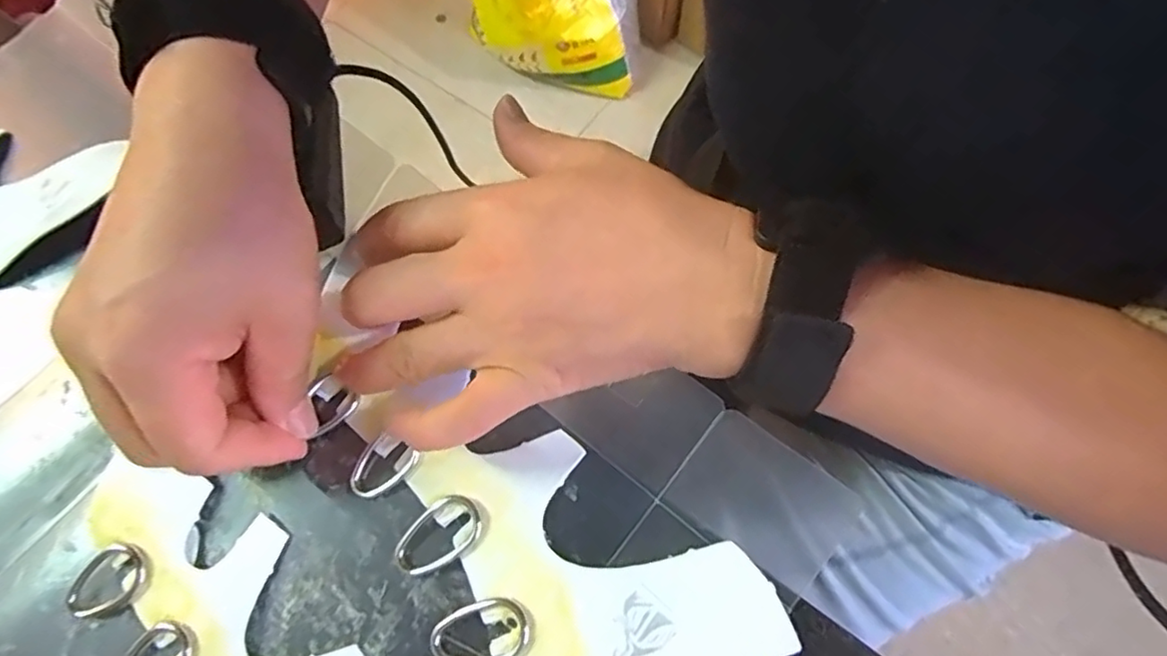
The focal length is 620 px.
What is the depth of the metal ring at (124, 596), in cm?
21.3
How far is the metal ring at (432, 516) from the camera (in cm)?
21.6
